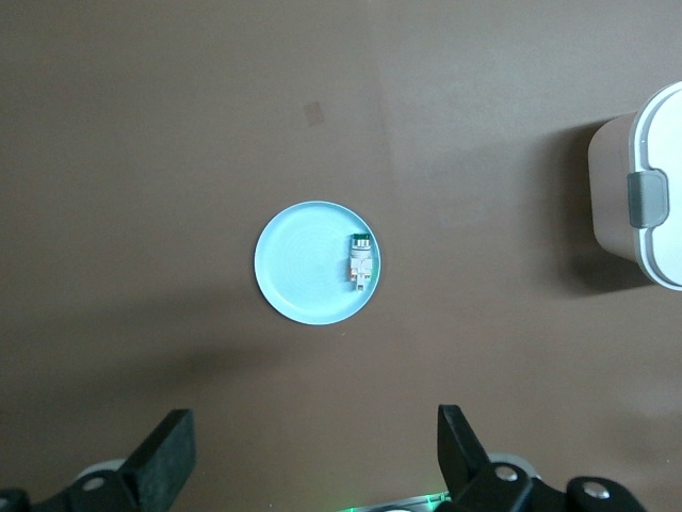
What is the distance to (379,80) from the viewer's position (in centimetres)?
57.9

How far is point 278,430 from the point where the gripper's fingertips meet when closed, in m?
0.556

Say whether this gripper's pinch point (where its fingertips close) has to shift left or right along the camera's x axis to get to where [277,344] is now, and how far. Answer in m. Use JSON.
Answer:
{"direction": "left", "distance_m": 0.094}

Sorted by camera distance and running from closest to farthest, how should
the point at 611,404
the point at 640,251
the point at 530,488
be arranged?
the point at 530,488
the point at 640,251
the point at 611,404

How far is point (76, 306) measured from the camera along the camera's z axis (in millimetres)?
630

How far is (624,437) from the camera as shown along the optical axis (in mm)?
676

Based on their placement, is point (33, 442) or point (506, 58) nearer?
point (506, 58)

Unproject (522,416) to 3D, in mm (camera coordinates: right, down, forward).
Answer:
(290, 254, 669)

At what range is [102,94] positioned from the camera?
0.578 m

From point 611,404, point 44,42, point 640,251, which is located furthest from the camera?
point 611,404

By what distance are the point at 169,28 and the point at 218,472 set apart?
2.236 feet

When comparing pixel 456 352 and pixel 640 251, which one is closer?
pixel 640 251

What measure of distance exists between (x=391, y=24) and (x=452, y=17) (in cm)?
8.4

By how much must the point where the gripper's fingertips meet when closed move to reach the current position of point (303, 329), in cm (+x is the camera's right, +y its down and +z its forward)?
(-5.4, 4.4, 47.6)

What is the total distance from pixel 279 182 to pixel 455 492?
0.527m

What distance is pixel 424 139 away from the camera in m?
0.594

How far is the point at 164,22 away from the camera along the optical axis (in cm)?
56.3

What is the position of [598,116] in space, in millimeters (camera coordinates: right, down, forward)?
(366, -207, 590)

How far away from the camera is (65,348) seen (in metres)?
0.641

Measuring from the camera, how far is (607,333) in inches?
25.44

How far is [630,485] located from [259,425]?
630 millimetres

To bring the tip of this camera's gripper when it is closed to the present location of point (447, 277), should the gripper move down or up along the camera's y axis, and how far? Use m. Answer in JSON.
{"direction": "up", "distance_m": 0.036}

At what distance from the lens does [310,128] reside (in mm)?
589

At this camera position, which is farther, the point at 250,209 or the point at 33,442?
the point at 33,442

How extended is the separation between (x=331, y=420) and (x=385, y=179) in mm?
390

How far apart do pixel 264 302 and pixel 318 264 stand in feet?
0.333

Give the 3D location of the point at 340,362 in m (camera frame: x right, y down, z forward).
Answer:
(-0.006, 0.160, 0.650)
